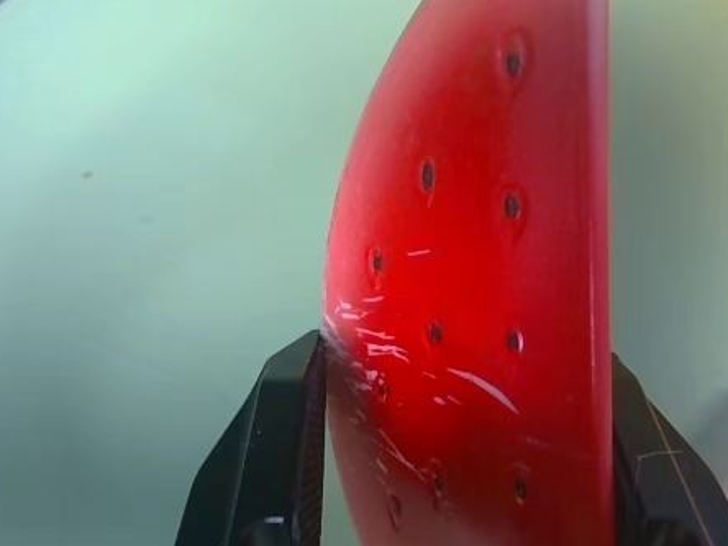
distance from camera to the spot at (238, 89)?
15.0 centimetres
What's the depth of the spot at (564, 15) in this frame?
7.1 centimetres
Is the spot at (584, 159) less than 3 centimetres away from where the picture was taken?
Nope
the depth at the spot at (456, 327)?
9.2 centimetres
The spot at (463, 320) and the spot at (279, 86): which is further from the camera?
The spot at (279, 86)
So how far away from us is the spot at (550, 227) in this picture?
7.5 centimetres
